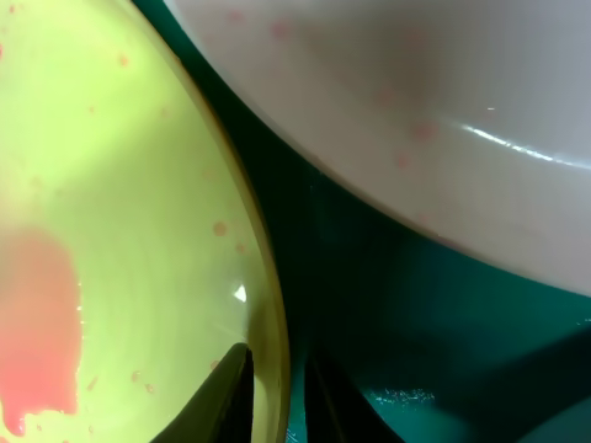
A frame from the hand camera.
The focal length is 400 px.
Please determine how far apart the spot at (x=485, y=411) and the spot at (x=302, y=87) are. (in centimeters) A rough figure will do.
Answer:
Roughly 8cm.
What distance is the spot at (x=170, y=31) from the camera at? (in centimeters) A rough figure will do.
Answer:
8cm from the camera.
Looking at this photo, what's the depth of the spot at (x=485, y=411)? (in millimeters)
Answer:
The spot at (x=485, y=411) sits about 94mm away.
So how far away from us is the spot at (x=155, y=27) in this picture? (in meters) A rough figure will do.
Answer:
About 0.08m.
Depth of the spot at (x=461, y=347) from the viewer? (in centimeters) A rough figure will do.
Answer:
9cm from the camera.
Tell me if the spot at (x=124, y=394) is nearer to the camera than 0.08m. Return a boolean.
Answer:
False
